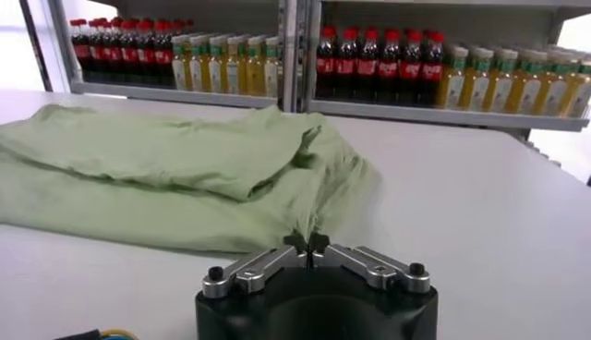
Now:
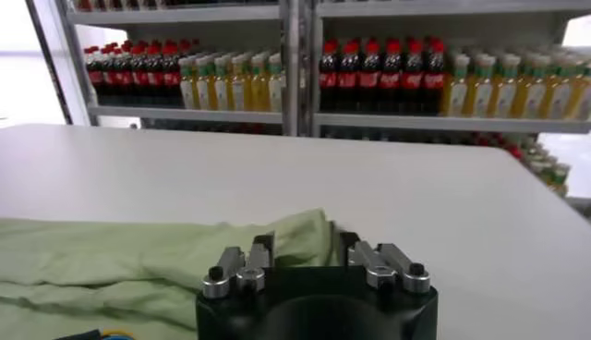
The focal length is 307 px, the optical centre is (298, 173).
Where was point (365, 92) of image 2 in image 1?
[362, 80]
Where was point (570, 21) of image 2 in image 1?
[565, 22]
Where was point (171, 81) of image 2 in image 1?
[162, 59]
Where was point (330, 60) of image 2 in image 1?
[328, 46]
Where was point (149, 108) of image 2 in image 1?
[138, 87]
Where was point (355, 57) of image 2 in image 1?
[354, 44]
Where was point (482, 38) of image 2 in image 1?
[479, 34]
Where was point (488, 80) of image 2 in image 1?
[485, 74]
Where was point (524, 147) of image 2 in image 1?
hidden
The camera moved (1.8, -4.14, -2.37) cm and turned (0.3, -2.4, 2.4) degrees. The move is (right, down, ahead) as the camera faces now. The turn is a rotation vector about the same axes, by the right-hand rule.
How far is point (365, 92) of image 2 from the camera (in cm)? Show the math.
Same point in image 1: (362, 80)
Lens distortion: small
With the camera's turn undone = (362, 80) rotated by (-0.3, 2.4, -2.4) degrees = (371, 78)
Disparity in y = 78 - 92 = -14 px
Pixels from centre = 78 - 173 = -95 px
Depth = (focal length × move down - pixels from centre × move ahead) / disparity = (307 × (-4.14) - (-95) × (-2.37)) / (-14) = (-1270.98 - 225.15) / (-14) = -1496.13 / (-14) = 106.9 cm
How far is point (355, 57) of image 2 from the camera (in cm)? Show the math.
Same point in image 1: (354, 44)
Lens distortion: small
With the camera's turn undone = (354, 44) rotated by (-0.3, 2.4, -2.4) degrees = (362, 42)
Disparity in y = 42 - 57 = -15 px
Pixels from centre = 42 - 173 = -131 px
Depth = (focal length × move down - pixels from centre × move ahead) / disparity = (307 × (-4.14) - (-131) × (-2.37)) / (-15) = (-1270.98 - 310.47) / (-15) = -1581.45 / (-15) = 105.4 cm
